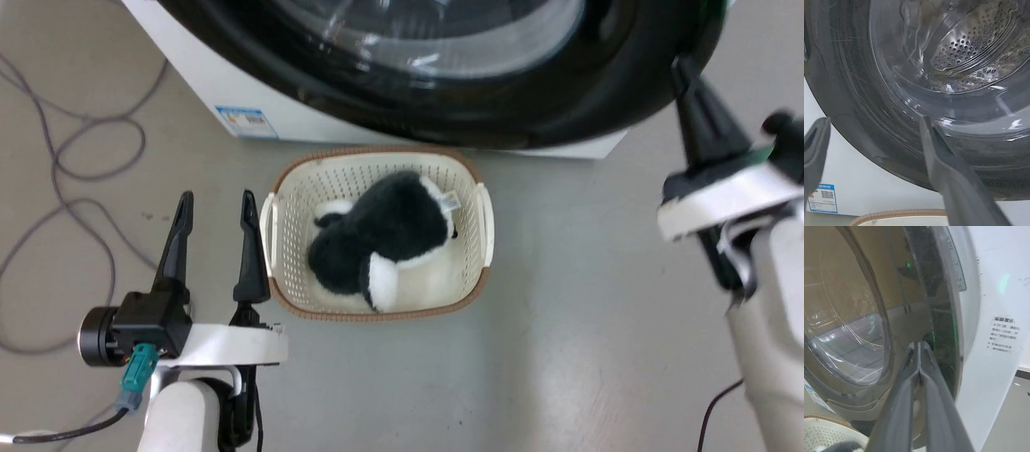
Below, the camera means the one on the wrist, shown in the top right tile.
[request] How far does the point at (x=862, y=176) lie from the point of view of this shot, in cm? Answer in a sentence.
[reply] The point at (x=862, y=176) appears at a camera distance of 45.7 cm.
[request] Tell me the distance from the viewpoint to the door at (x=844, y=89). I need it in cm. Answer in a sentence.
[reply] The door at (x=844, y=89) lies at roughly 32.0 cm from the camera.
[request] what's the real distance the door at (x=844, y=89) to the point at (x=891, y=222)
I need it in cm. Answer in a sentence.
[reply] The distance of the door at (x=844, y=89) from the point at (x=891, y=222) is about 27.4 cm.
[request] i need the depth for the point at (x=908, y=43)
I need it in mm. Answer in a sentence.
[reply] From the lens, the point at (x=908, y=43) is about 355 mm away.
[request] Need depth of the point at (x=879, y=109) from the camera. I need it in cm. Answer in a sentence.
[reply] From where the picture was taken, the point at (x=879, y=109) is about 35.1 cm away.
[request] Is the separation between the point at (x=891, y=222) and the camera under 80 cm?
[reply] yes
